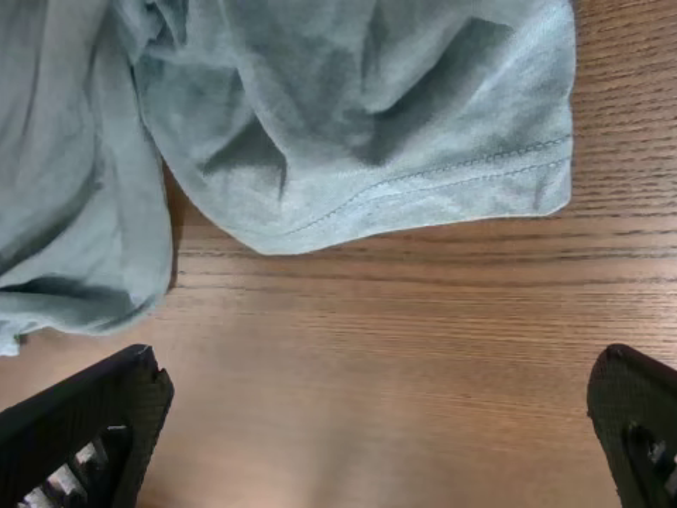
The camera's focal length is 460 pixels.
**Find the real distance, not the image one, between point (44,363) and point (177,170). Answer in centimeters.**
Approx. 29.4 centimeters.

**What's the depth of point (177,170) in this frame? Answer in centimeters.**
Approx. 16.7 centimeters.

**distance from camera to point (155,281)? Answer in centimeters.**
Approx. 24.2 centimeters.

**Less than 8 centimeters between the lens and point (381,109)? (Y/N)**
N.

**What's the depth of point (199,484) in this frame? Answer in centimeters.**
Approx. 40.3 centimeters.

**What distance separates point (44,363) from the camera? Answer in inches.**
Approx. 14.8 inches.

